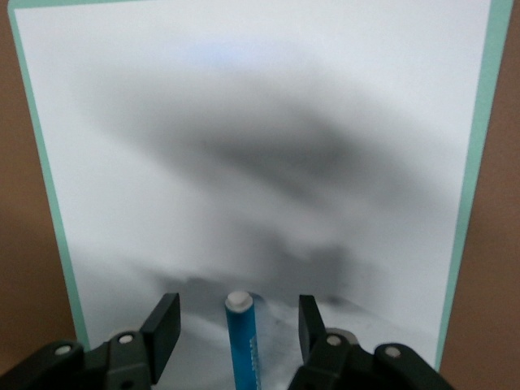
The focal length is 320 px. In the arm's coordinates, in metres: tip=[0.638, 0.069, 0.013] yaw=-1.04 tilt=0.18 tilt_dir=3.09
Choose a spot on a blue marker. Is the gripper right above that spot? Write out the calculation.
Blue marker: pixel (241, 345)
Where the gripper would land: (242, 306)
Gap right in the picture ≈ -0.001 m
Gap up in the picture ≈ -0.023 m
Picture right, in the arm's axes = (cos(yaw), sin(yaw)) = (cos(-1.04), sin(-1.04)) = (0.506, -0.862)
Picture up, in the arm's axes = (-sin(yaw), cos(yaw)) = (0.862, 0.506)
Move = gap right × picture right + gap up × picture up = -0.001 × (0.506, -0.862) + (-0.023) × (0.862, 0.506) = (-0.020, -0.011) m
Goal = tip + move = (0.638, 0.069) + (-0.020, -0.011) = (0.618, 0.058) m
Length of the move = √((-0.020)² + (-0.011)²) = 0.023 m
Lined up (within 0.02 m)? 0.023 ≥ 0.02, so no
